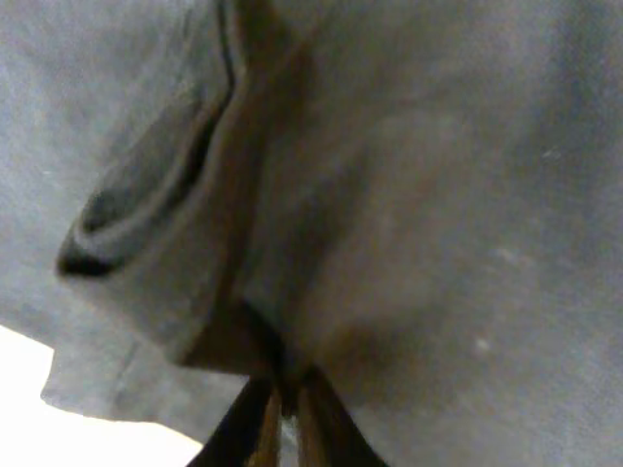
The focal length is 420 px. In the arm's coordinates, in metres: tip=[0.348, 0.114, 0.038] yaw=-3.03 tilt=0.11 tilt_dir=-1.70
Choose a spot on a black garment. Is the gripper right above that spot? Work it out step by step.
Black garment: pixel (467, 254)
Where the gripper would land: (285, 359)
Gap right in the picture ≈ 0.039 m
Gap up in the picture ≈ 0.029 m
Picture right, in the arm's axes = (cos(yaw), sin(yaw)) = (cos(-3.03), sin(-3.03)) = (-0.994, -0.111)
Picture up, in the arm's axes = (-sin(yaw), cos(yaw)) = (0.111, -0.994)
Move = gap right × picture right + gap up × picture up = 0.039 × (-0.994, -0.111) + 0.029 × (0.111, -0.994) = (-0.036, -0.033) m
Goal = tip + move = (0.348, 0.114) + (-0.036, -0.033) = (0.312, 0.081) m
Length of the move = √((-0.036)² + (-0.033)²) = 0.049 m
Lined up (within 0.02 m)? 0.049 ≥ 0.02, so no
